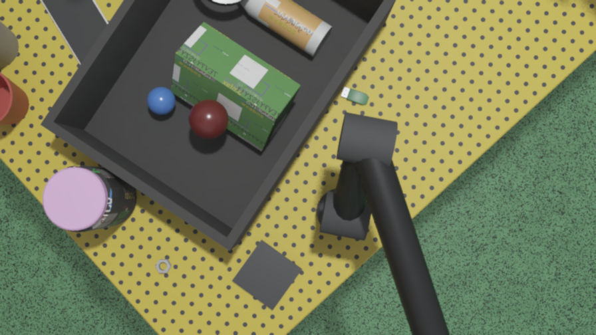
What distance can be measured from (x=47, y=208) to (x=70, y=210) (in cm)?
2.9

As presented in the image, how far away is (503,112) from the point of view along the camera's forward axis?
0.960 m

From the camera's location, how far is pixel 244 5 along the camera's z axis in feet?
3.062

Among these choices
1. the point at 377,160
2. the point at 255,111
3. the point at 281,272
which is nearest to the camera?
the point at 377,160

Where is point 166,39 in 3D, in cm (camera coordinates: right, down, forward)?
(-19.7, -19.2, 96.8)

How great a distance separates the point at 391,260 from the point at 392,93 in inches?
13.29

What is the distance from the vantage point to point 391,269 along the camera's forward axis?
0.711 metres

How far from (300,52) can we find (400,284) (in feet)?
1.349

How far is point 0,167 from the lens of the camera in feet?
6.285

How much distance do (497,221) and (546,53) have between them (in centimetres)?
100.6

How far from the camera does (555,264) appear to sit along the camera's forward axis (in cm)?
188.2

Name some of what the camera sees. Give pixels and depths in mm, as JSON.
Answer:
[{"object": "tile", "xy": [267, 274], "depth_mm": 952}, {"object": "box", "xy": [233, 84], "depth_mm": 849}, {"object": "ball", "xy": [161, 100], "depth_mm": 910}, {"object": "plug", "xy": [355, 96], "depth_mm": 957}]

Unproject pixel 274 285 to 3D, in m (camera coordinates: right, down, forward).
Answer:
(-0.035, 0.174, 0.951)

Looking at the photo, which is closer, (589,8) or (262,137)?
(262,137)

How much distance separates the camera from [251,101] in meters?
0.846

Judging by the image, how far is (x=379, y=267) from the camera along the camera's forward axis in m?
1.889

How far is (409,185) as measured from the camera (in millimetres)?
959

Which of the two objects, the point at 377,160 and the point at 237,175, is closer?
the point at 377,160
